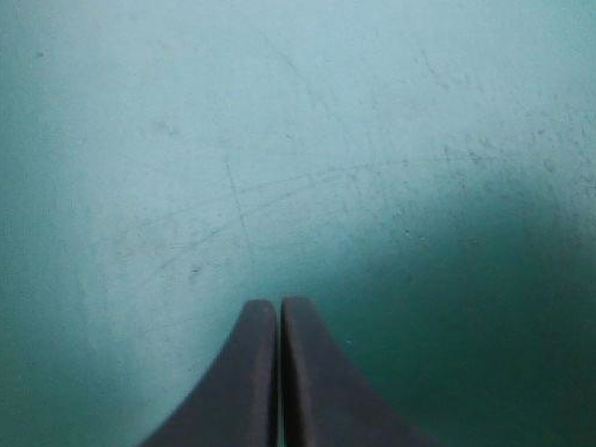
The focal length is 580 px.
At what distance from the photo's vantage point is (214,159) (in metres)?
0.331

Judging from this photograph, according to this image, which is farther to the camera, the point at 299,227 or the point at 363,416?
the point at 299,227

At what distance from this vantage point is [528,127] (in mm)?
414

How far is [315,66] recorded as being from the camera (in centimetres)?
37.0

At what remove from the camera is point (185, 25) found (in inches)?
13.64

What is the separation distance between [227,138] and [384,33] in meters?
0.141

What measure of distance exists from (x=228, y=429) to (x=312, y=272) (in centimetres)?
26.0

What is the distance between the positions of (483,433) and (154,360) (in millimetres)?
189

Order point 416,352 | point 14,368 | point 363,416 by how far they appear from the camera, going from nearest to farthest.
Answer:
point 363,416 < point 14,368 < point 416,352

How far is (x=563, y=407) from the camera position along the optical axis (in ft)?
1.204

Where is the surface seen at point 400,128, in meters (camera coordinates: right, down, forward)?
(0.066, -0.062, 0.379)

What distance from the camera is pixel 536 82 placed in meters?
0.428

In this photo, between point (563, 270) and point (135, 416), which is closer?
point (135, 416)

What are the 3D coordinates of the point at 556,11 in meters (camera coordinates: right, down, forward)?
(0.199, -0.164, 0.455)

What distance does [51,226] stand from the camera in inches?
11.51

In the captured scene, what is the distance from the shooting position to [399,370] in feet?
1.103

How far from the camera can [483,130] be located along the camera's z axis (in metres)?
0.400

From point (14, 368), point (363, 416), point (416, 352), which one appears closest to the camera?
point (363, 416)

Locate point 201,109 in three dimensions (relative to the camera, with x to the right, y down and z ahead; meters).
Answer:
(-0.056, -0.067, 0.336)

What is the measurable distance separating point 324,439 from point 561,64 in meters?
0.440

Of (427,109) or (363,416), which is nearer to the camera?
(363,416)

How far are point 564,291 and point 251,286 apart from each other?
20.7 centimetres

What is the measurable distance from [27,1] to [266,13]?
14.1 centimetres
